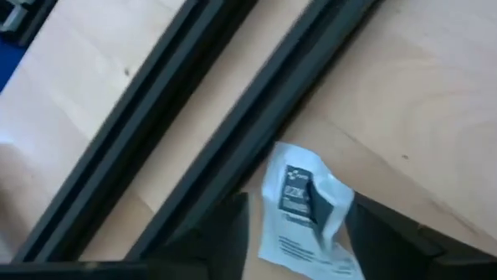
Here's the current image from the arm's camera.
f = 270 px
### What move in the gripper's own frame would carry the fingertips to the dark label at pixel [303, 213]? Give it in millimeters.
right by 4 mm / down by 6 mm / back by 0 mm

### In image terms, is the crumpled packet at pixel [335, 201] left of the end effector? Return a boolean.
false

